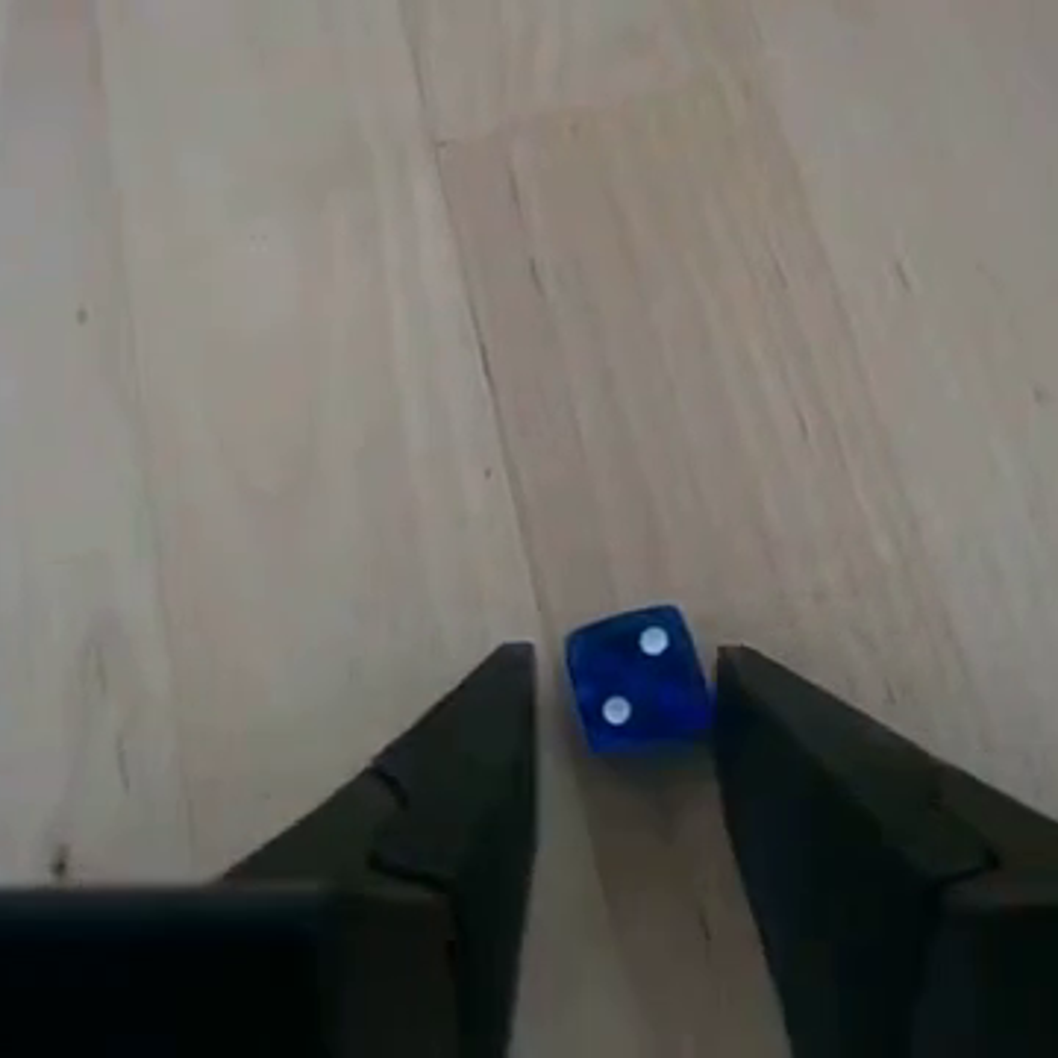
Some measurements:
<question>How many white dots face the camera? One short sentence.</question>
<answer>There are two white dots facing the camera.</answer>
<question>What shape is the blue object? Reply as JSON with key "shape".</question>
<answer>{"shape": "cube"}</answer>
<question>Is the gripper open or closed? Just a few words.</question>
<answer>Partly open</answer>
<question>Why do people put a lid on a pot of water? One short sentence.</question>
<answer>A lid traps heat so the water boils faster.</answer>
